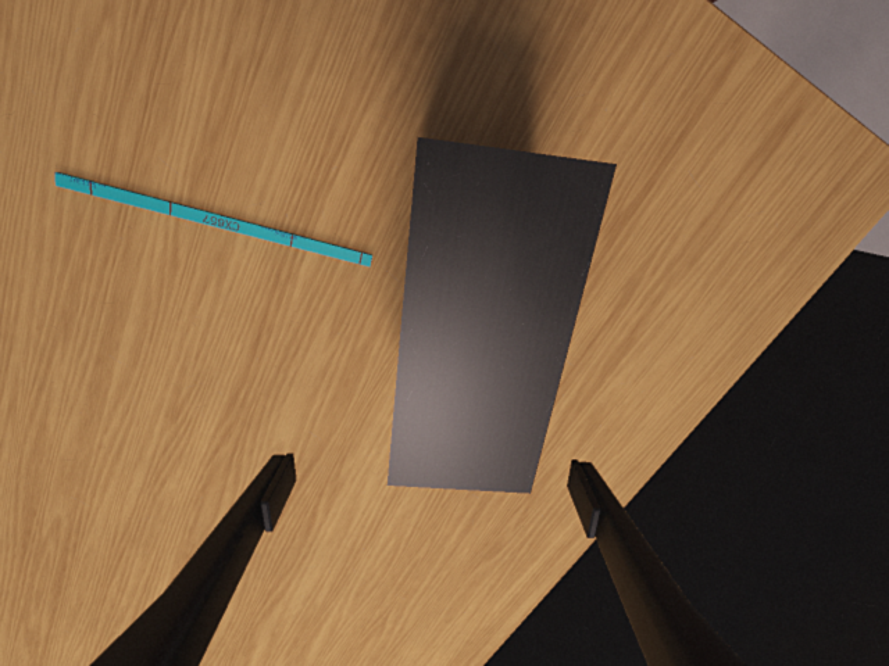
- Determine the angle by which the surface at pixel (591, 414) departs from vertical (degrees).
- 90°.
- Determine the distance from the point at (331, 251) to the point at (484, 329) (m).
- 0.16 metres.
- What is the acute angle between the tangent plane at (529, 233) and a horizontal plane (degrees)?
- 0°.
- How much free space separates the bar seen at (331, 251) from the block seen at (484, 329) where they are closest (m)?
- 0.03 metres.
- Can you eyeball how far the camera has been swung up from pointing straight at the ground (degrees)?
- 23°.
